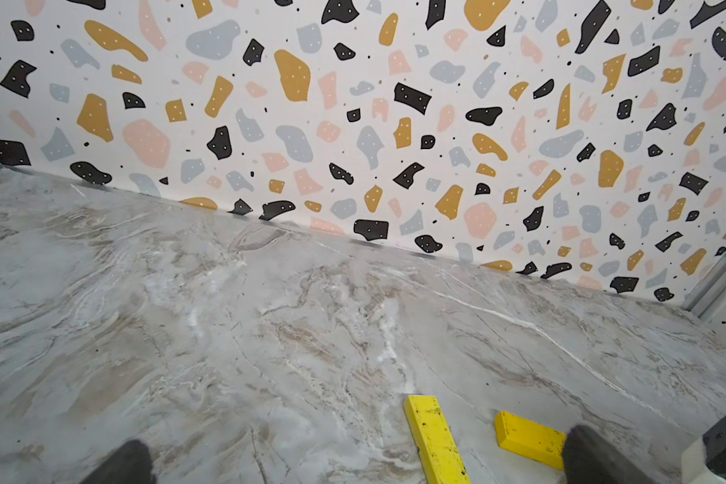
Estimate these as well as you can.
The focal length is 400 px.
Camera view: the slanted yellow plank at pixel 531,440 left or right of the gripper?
right
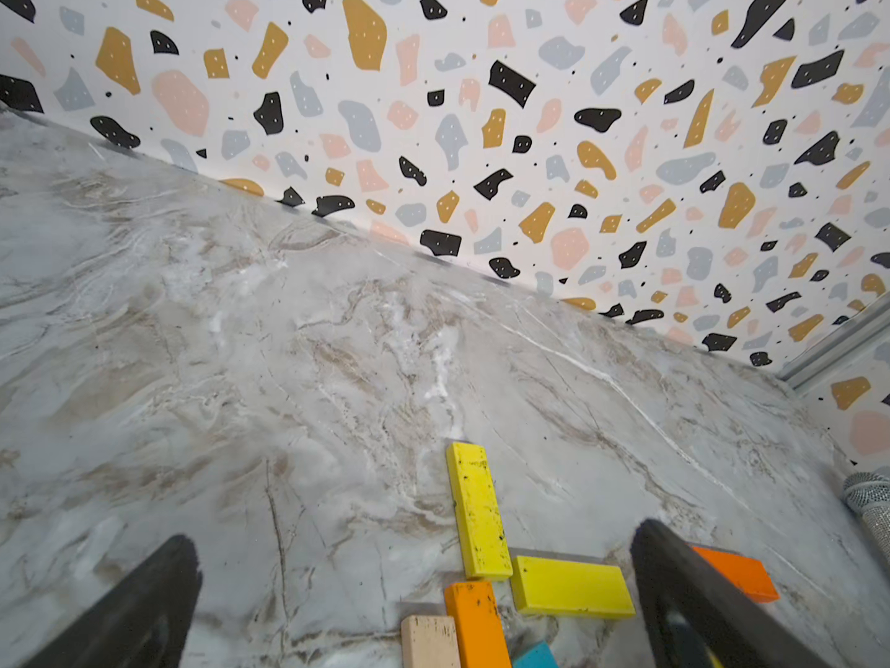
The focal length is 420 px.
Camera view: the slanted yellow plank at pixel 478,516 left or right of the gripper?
right
